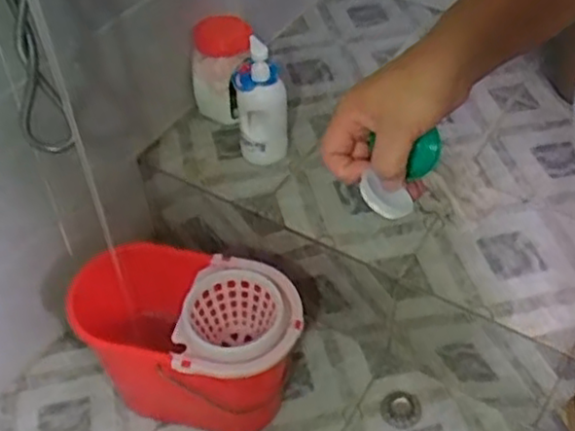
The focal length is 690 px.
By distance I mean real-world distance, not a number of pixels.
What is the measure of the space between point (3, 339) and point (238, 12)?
77.3 cm

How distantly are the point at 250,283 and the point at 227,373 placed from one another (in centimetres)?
16.4

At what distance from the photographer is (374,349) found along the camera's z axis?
4.384 feet

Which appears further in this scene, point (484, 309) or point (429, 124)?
point (484, 309)

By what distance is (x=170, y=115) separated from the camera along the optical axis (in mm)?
1377

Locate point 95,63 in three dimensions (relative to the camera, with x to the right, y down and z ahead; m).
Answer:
(-0.321, -0.255, 1.152)

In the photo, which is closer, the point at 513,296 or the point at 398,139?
the point at 398,139

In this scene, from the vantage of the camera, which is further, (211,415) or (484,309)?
(211,415)

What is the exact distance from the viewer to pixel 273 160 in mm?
1314

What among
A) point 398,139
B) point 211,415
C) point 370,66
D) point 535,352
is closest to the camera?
point 398,139

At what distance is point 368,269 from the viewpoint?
1.205 m

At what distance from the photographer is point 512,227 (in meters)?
1.220

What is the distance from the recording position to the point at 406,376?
1.306 m

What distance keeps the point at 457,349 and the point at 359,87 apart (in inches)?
32.88

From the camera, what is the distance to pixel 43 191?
119.0cm

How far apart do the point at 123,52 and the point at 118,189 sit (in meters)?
0.281

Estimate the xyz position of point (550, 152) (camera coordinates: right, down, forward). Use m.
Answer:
(0.512, -0.123, 1.338)

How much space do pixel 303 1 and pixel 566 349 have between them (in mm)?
953

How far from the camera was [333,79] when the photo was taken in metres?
1.504

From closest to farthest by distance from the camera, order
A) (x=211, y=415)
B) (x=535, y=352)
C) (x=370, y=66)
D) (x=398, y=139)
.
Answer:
(x=398, y=139) < (x=535, y=352) < (x=211, y=415) < (x=370, y=66)

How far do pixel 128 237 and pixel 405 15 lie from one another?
0.815 meters

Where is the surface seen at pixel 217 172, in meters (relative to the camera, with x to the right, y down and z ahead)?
(-0.136, -0.084, 1.345)

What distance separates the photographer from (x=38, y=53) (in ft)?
3.049
